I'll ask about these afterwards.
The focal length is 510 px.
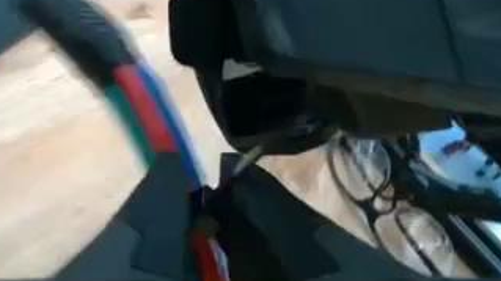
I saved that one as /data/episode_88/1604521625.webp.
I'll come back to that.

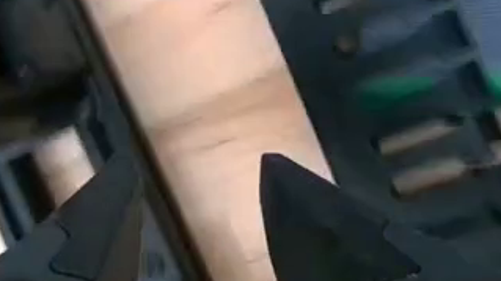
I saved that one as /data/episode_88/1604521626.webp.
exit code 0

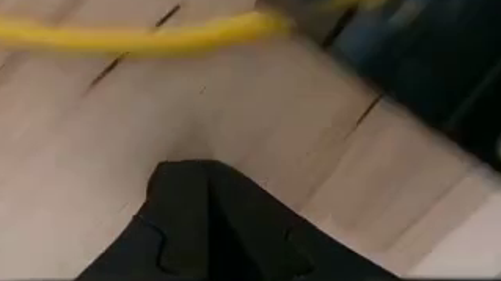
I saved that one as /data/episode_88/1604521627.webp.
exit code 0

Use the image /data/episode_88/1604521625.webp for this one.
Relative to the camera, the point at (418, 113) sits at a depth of 0.115 m.
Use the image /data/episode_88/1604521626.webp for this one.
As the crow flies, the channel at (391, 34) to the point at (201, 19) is 0.074 m.
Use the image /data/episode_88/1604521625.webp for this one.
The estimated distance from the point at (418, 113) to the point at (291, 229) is 0.054 m.
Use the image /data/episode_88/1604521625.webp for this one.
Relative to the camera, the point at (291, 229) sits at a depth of 0.074 m.
